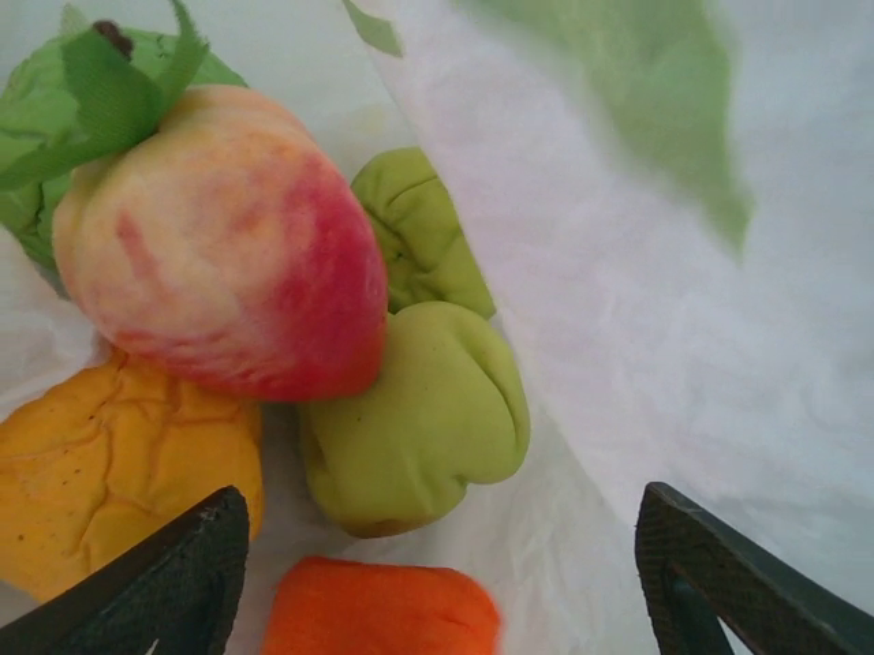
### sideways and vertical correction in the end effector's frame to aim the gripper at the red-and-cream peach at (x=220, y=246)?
It's 1.3 inches left and 1.9 inches up.

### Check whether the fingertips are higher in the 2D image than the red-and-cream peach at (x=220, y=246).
No.

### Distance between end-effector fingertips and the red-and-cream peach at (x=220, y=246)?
2.3 inches from the fingertips.

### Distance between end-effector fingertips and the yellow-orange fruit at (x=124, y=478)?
2.3 inches from the fingertips.

